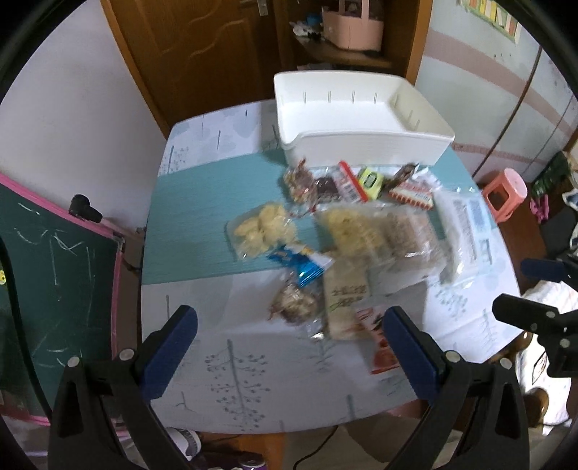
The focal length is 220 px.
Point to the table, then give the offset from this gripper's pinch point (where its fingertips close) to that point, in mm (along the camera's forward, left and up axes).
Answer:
(202, 202), offset (221, 143, 106)

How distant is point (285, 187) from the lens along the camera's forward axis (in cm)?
35.0

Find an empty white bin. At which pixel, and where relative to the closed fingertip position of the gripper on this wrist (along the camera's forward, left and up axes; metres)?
(356, 115), offset (0.287, -0.152, 0.320)

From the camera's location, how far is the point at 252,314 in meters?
0.27

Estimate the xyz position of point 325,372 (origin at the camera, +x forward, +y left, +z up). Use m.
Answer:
(0.237, -0.046, -0.155)

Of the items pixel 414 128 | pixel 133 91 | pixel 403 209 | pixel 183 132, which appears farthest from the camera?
pixel 133 91

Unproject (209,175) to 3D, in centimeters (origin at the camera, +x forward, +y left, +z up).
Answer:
(37.6, 14.4, 12.7)

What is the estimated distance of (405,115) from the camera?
398mm

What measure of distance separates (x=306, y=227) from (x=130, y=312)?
0.95m

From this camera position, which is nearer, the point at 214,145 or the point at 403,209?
the point at 403,209

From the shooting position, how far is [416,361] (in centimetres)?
6.9

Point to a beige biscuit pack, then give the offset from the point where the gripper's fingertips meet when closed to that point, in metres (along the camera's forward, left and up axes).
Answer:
(344,302), offset (0.123, -0.068, -0.033)

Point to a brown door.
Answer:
(195, 47)

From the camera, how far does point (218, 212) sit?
0.34 metres

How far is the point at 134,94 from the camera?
2.674 feet

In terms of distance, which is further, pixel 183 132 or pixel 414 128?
pixel 183 132

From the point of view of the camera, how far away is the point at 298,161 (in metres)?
0.33

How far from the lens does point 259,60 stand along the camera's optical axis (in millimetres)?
899

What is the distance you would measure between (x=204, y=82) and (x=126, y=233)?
1022 millimetres

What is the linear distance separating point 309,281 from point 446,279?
0.683ft

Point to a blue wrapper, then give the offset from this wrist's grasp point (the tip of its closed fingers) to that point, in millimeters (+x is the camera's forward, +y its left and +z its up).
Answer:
(301, 265), offset (127, -16, 10)

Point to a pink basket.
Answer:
[354, 28]

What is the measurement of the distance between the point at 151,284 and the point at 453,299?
18.05 inches
